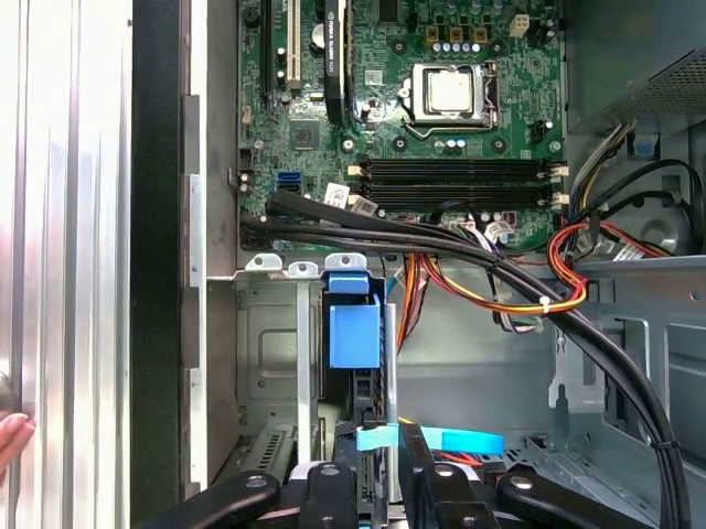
1. If I'm looking through this camera, how far away is the spot at <203, 140>? Answer in centimeters.
About 17.3 cm.
2. distance camera the spot at <666, 454>
Answer in centimeters.
About 20.4 cm.
3. Tell me how far into the scene the spot at <274, 464> sits, measured from the camera. Answer in centimeters.
About 26.1 cm.
4. Okay, how far behind the spot at <684, 459> does the spot at <581, 191> sit? Answer in centimeters.
About 10.1 cm.
5. Estimate the distance between the camera and the spot at <362, 468>. Answer in centimeters.
About 18.5 cm.
6. Estimate depth: the spot at <357, 184>. Answer in centimeters.
About 32.0 cm.
